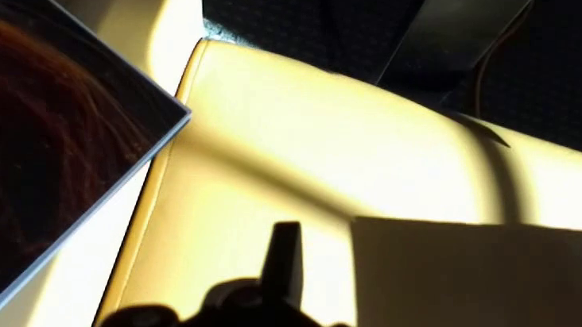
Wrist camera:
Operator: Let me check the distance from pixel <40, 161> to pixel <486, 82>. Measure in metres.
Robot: About 1.043 metres
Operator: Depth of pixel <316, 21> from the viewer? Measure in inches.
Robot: About 43.5 inches
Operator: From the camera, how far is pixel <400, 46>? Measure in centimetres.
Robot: About 58.8 centimetres
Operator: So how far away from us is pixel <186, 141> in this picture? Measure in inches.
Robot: About 21.2 inches
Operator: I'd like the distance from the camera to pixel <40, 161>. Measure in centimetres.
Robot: About 23.1 centimetres
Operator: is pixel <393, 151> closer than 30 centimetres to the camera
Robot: No
